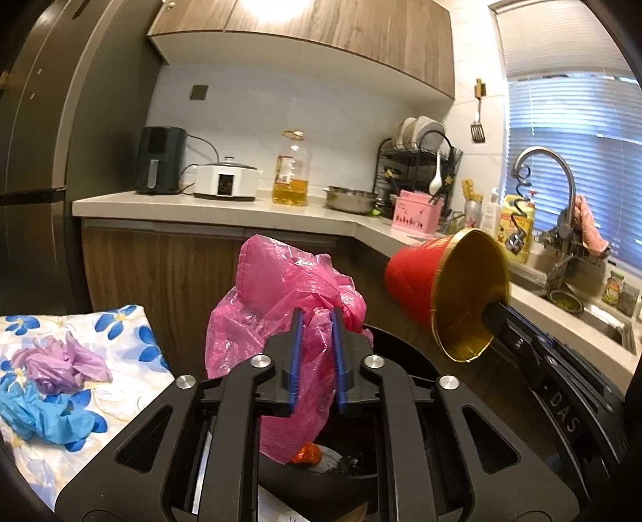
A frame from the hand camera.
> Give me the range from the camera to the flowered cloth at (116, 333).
10.8 inches
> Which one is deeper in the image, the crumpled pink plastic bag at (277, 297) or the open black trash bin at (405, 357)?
the open black trash bin
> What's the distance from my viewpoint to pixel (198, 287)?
27.8 inches
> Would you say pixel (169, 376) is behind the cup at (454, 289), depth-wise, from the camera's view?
yes
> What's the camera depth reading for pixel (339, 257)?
31.8 inches
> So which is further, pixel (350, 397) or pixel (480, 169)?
pixel (480, 169)
